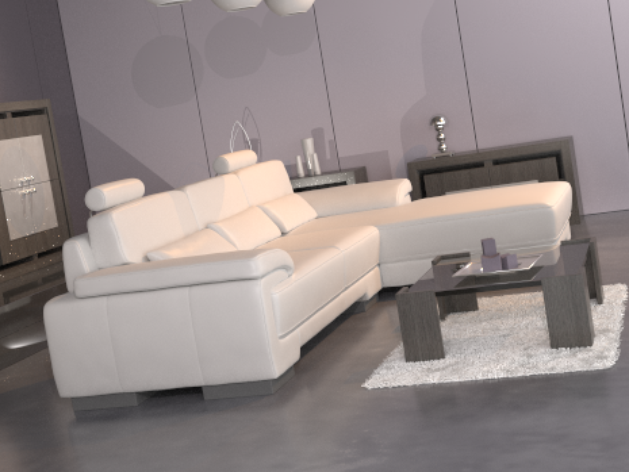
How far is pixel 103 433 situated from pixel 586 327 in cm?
180

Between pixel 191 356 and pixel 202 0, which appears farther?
pixel 202 0

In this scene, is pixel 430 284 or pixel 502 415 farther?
pixel 430 284

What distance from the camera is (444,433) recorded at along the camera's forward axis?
3.66m

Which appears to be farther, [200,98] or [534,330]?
[200,98]

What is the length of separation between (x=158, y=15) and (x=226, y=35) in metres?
0.55

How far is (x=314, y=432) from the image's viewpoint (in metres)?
3.90

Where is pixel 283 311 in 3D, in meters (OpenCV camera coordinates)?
(-0.12, 0.29, 4.57)

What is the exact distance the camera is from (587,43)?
806cm

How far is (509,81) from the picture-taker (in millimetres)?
8241

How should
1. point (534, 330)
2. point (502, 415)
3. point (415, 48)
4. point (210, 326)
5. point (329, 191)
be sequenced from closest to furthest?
point (502, 415) < point (210, 326) < point (534, 330) < point (329, 191) < point (415, 48)

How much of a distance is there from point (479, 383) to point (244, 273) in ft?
3.09

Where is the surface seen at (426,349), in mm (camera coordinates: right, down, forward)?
(427, 433, 4593)

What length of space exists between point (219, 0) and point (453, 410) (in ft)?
8.73

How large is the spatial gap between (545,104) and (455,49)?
728 millimetres

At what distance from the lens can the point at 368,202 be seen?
6779 mm

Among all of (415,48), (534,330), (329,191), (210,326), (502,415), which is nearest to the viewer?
(502,415)

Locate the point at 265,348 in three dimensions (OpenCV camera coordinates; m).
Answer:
(-0.18, 0.42, 4.46)

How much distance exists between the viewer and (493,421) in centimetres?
371

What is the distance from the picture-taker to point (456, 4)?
8261mm

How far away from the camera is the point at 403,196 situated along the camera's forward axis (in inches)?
268

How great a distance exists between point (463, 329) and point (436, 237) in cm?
106

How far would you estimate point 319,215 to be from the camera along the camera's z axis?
687cm
